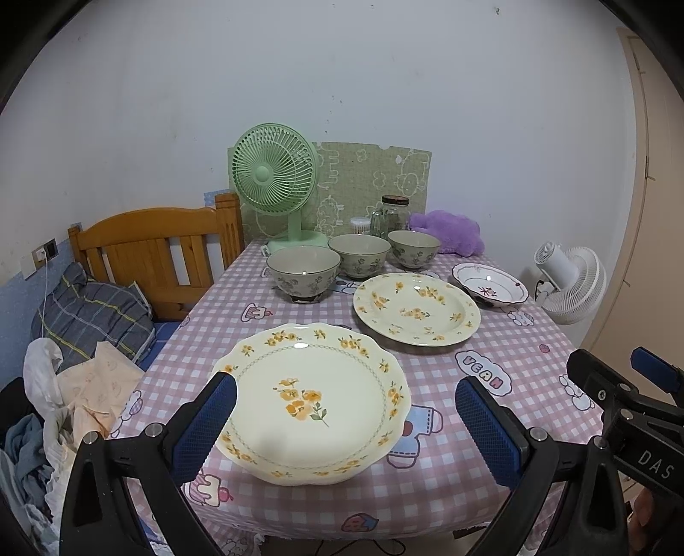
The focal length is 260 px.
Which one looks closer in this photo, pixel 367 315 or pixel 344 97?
pixel 367 315

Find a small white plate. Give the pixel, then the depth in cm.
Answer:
[489,285], 53.1 cm

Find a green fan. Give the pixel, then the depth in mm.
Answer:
[275, 180], 492 mm

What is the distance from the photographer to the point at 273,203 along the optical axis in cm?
53.5

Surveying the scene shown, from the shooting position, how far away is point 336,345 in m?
0.332

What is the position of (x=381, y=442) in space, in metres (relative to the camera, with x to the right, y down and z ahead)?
(0.033, 0.128, 0.209)

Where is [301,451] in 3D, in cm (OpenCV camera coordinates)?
(-4.1, 14.4, 21.7)

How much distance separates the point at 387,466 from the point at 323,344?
0.568 ft

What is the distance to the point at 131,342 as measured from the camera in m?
0.654

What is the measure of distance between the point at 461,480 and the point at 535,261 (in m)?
0.753

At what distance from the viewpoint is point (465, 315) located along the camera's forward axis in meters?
0.381

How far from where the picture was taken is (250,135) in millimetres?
459

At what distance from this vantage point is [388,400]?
0.855ft

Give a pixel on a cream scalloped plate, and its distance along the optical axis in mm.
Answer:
(309, 404), 268 mm

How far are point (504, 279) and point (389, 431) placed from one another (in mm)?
479

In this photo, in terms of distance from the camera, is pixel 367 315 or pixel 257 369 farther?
pixel 367 315

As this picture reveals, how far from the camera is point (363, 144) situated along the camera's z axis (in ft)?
2.102

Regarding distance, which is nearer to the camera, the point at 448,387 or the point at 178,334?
the point at 448,387

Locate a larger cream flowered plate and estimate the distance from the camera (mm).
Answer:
(417, 308), 440 mm

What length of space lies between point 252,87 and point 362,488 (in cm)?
89.6

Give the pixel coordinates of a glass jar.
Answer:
[393,216]

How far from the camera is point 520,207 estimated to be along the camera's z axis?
70.7 centimetres

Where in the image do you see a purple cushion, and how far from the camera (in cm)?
(449, 231), 66.7 cm
